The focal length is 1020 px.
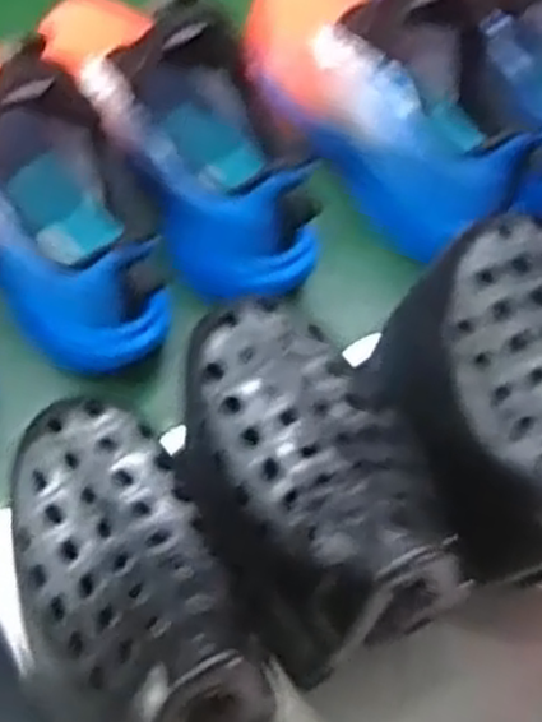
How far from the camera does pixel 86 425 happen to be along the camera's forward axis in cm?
40.3

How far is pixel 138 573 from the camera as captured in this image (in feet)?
1.21

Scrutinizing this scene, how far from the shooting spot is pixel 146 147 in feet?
1.92

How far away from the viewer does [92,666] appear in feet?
1.21

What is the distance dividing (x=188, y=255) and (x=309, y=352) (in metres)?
0.20

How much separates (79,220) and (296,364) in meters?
0.25

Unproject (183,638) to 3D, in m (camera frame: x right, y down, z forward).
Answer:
(-0.030, 0.096, 0.344)

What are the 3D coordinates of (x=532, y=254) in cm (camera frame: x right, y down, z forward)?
(11.6, -4.6, 46.5)

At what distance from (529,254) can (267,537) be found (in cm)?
18.2

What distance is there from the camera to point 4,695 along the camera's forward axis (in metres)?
0.47

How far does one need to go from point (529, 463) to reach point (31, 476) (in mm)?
207

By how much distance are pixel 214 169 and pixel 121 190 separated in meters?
0.08

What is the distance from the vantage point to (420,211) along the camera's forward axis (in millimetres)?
666

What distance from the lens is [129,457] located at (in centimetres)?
39.9

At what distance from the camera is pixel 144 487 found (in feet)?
1.29

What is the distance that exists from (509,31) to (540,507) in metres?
0.35

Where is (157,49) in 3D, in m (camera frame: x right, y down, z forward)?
(-0.063, -0.169, 0.562)

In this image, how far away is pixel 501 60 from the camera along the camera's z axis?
2.159ft
